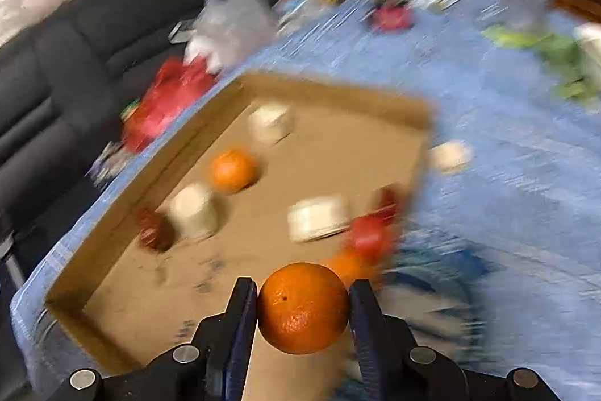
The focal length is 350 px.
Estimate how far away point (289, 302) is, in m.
0.106
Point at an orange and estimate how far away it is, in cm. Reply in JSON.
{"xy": [304, 308], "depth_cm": 10.4}
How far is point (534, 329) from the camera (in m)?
0.183
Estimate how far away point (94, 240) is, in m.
0.242
